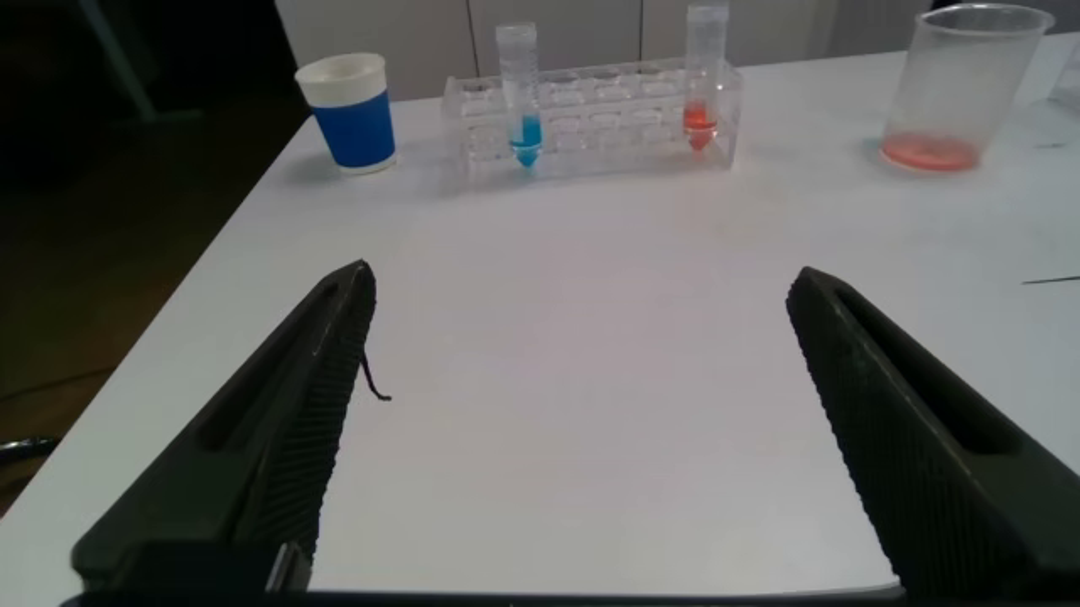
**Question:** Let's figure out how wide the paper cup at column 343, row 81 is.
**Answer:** Looks like 6.2cm.

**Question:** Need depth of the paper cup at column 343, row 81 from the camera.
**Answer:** The camera is 44.9cm from the paper cup at column 343, row 81.

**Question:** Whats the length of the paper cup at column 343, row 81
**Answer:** I'd put the paper cup at column 343, row 81 at 10.8cm.

